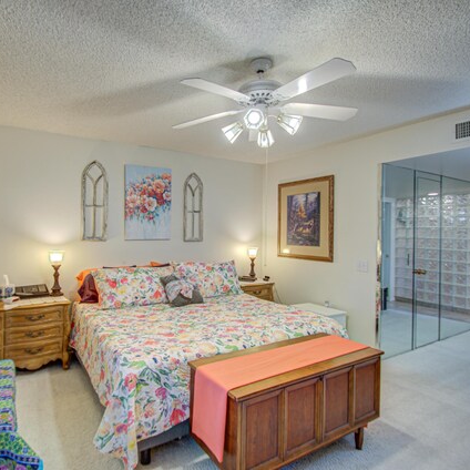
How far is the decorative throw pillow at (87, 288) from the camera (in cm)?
336.5
